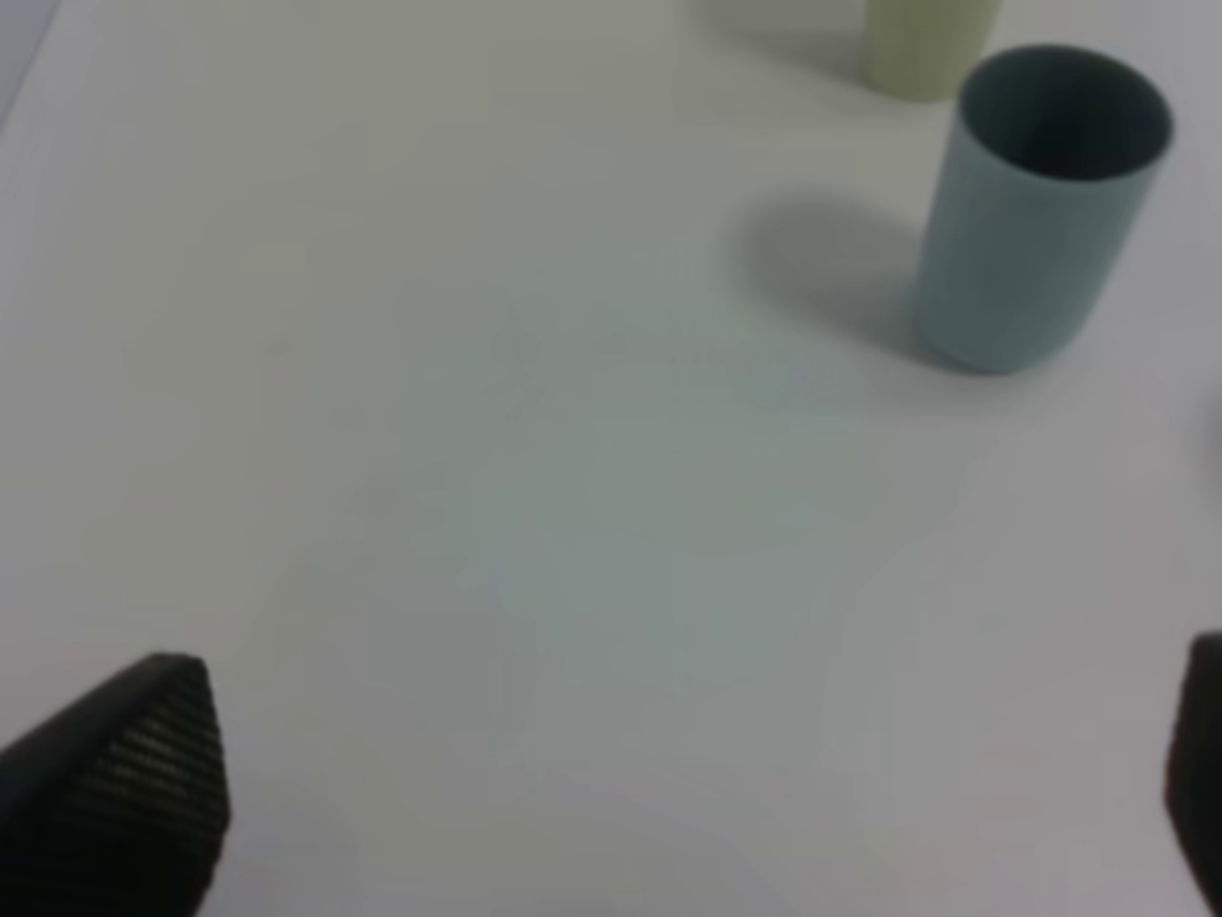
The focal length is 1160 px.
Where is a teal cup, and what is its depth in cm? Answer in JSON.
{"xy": [1033, 207], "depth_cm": 38.3}
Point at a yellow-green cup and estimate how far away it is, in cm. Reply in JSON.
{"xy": [927, 42], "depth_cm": 51.9}
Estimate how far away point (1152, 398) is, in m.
0.440
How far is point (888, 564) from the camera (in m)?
0.397
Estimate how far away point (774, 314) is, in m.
0.470
